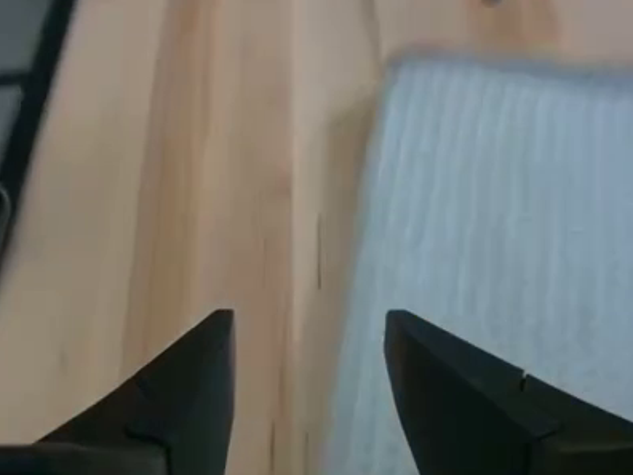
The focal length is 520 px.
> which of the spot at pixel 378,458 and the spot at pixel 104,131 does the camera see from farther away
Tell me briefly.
The spot at pixel 104,131 is the farther one.
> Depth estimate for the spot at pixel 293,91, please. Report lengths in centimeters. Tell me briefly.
That's 26.4 centimetres.
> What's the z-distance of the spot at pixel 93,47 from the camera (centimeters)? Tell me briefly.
Estimated at 30.0 centimetres.
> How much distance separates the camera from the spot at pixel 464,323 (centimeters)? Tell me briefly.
About 20.0 centimetres from the camera.
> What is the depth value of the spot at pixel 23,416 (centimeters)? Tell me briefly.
About 20.0 centimetres.
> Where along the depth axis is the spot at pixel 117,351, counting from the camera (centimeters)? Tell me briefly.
Around 20.9 centimetres.
